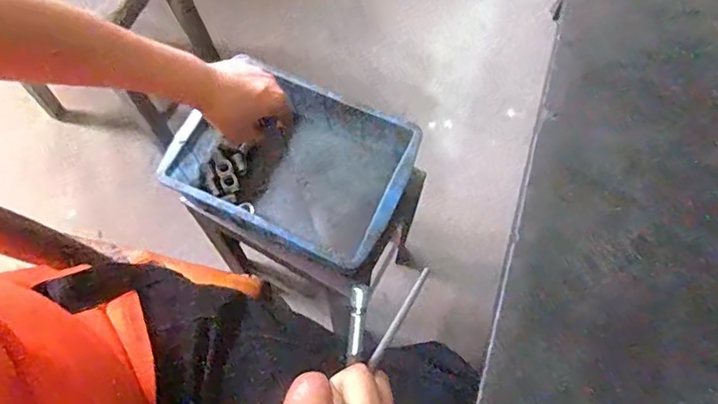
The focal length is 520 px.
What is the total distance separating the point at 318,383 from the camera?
1.079 feet

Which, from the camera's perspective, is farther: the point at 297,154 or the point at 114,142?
the point at 114,142

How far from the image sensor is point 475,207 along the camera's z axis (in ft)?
3.13

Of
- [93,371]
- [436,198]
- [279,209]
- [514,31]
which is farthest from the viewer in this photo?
[514,31]

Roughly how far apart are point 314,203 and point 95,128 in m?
0.69

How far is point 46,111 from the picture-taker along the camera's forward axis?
3.484ft

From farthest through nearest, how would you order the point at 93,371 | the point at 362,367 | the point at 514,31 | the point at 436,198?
1. the point at 514,31
2. the point at 436,198
3. the point at 93,371
4. the point at 362,367

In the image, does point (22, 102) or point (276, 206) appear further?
point (22, 102)

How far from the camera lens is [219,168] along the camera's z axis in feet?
2.00

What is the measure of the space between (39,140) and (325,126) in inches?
28.68

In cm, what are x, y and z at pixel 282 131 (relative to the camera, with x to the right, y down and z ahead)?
(-9.5, -8.8, 64.3)

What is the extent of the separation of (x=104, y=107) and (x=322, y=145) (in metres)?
0.67

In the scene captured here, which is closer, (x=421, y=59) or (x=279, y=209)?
(x=279, y=209)

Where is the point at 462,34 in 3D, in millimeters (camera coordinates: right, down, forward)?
(233, -377, 1170)

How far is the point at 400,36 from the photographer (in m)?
1.24

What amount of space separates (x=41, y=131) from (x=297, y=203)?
0.73m

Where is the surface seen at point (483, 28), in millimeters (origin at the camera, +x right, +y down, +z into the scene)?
(276, -383, 1148)

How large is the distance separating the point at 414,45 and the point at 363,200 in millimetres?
708

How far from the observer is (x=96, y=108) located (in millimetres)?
1087

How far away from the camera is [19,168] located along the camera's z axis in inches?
40.34

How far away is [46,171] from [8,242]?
0.60m

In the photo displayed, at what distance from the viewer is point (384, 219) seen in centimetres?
54.4

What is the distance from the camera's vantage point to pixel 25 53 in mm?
367
